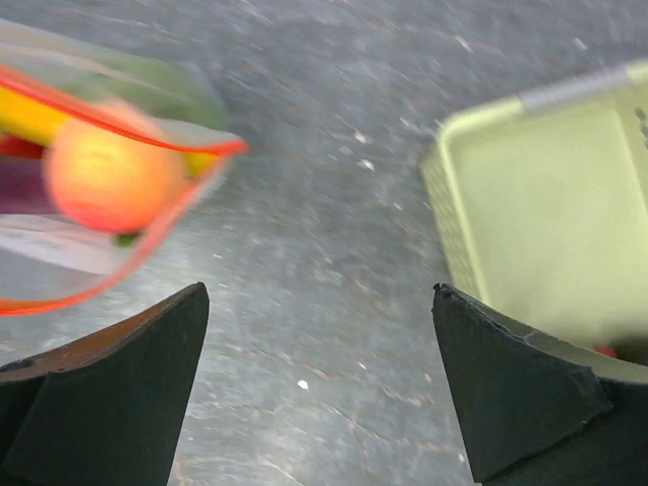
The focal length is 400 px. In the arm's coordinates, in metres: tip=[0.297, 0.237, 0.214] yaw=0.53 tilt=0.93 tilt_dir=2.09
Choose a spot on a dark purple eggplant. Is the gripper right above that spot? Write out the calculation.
Dark purple eggplant: at (20, 186)
Spot straight below the gripper: (316, 271)
Error right in the image: about -0.169 m
Error up in the image: about 0.052 m
Image right, in the arm's axes = (cos(yaw), sin(yaw)) = (cos(0.53), sin(0.53)) = (0.863, 0.506)
Image up, in the arm's axes = (-sin(yaw), cos(yaw)) = (-0.506, 0.863)
Move = error right * image right + error up * image up = -0.169 * (0.863, 0.506) + 0.052 * (-0.506, 0.863) = (-0.172, -0.041) m
New position = tip + move = (0.297, 0.237) + (-0.172, -0.041) = (0.125, 0.196) m
Distance to move = sqrt((-0.172)^2 + (-0.041)^2) = 0.177 m
Lined up (within 0.02 m)? 0.177 >= 0.02, so no
